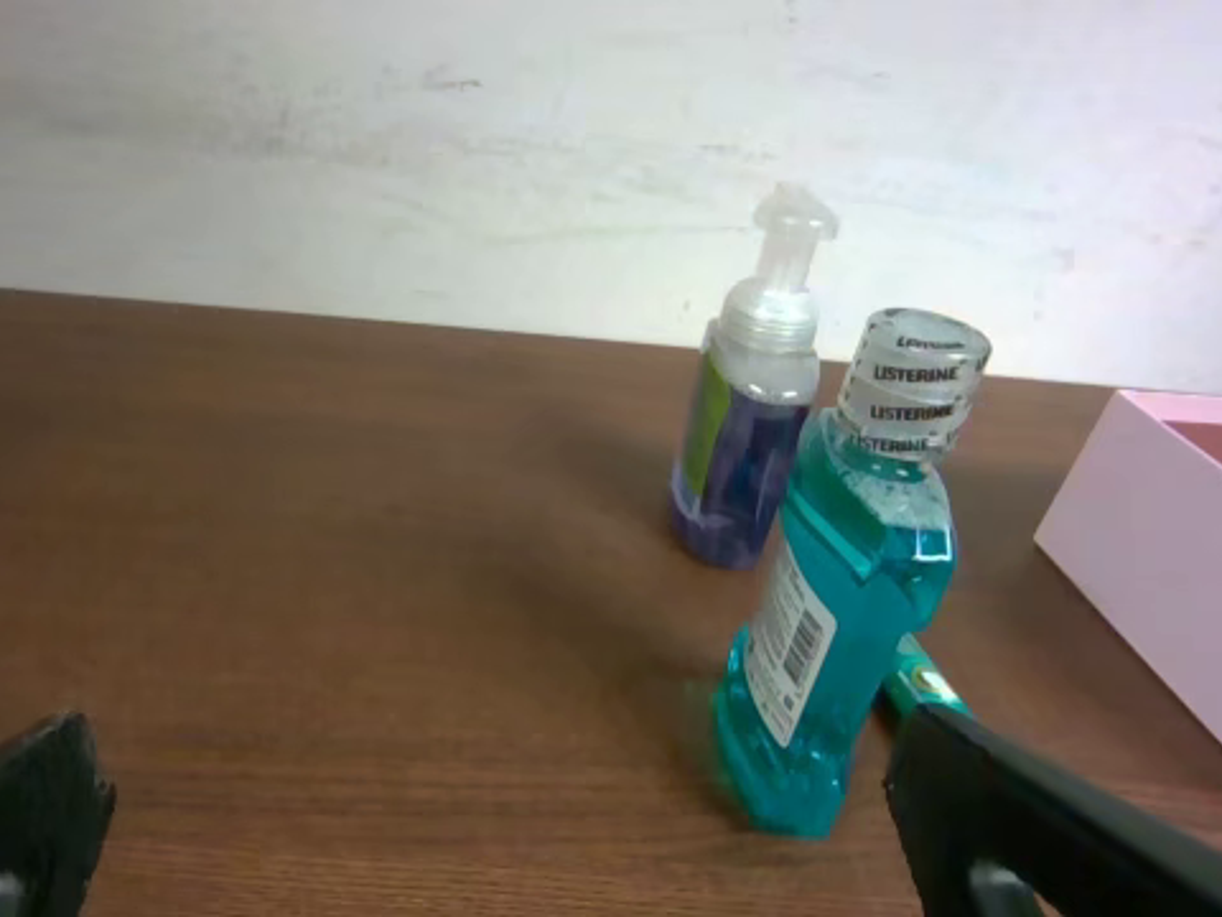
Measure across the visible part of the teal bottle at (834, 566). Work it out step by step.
Physical size: about 4.8 cm
Edges: (777, 548), (937, 600)
Size in the image = sqrt((937 - 777)^2 + (600 - 548)^2) = 168 px
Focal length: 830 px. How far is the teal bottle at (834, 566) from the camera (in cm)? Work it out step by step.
Depth = focal length * physical size / size in the image = 830 * 4.8 / 168 = 23.7 cm
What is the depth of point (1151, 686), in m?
0.362
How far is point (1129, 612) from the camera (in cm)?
38.3
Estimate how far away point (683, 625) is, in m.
0.369
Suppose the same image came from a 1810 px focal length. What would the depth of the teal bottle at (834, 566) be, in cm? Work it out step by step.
Depth = focal length * physical size / size in the image = 1810 * 4.8 / 168 = 51.7 cm
